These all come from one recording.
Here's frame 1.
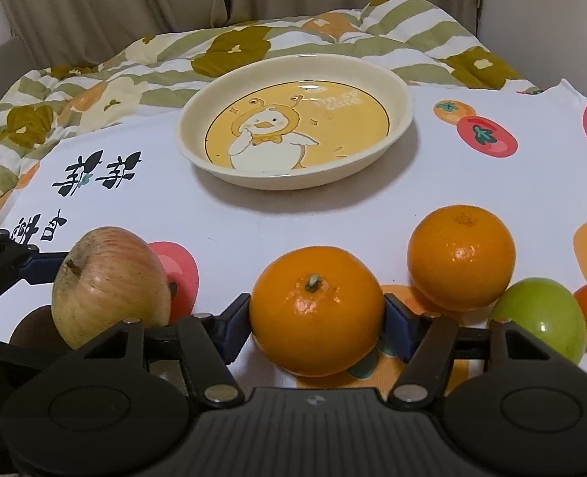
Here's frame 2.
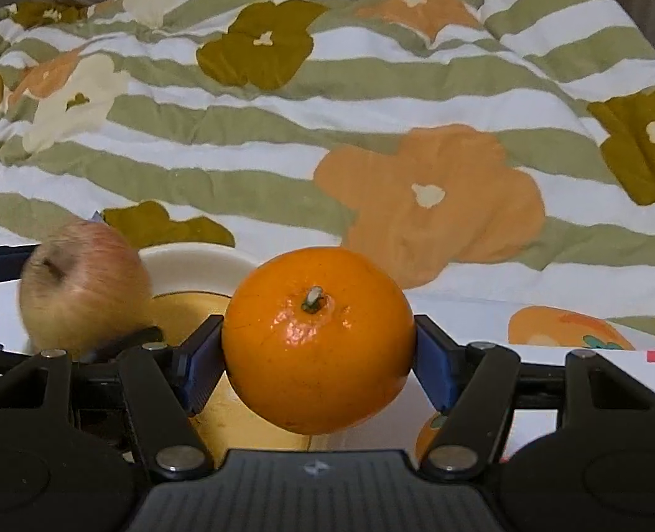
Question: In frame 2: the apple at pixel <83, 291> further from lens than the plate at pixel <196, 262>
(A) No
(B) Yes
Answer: (A) No

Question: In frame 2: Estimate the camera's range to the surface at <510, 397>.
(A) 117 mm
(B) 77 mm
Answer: (B) 77 mm

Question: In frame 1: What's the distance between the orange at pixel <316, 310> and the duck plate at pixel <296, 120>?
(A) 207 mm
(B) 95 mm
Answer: (A) 207 mm

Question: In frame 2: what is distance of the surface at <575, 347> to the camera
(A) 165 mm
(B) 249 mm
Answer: (B) 249 mm

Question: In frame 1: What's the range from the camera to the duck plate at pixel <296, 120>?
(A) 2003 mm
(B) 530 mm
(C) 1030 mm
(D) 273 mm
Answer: (D) 273 mm

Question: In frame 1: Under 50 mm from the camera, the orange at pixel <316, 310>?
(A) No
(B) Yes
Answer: (A) No

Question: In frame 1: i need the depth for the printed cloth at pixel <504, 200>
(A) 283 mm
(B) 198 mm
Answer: (B) 198 mm

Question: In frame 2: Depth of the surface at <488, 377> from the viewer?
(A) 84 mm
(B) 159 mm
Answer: (A) 84 mm

